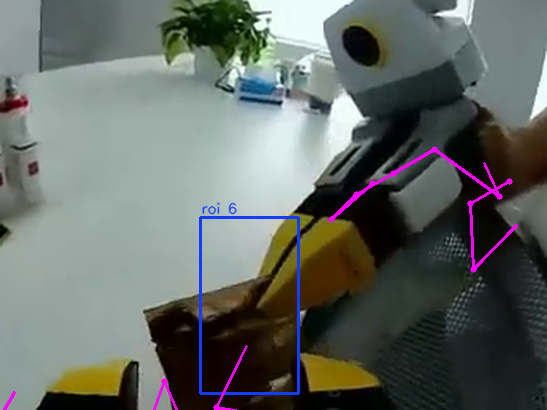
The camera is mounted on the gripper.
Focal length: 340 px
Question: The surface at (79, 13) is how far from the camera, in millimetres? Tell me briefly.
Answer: 2461 millimeters or so.

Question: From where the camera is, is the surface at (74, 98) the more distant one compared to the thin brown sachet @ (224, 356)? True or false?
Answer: True.

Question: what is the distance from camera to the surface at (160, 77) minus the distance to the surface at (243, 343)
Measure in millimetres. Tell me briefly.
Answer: Roughly 935 millimeters farther from the camera.

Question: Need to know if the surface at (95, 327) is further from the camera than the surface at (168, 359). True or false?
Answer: True.

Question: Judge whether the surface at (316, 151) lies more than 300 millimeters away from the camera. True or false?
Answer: True.

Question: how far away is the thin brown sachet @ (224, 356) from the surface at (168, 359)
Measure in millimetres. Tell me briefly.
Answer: Close to 22 millimeters.

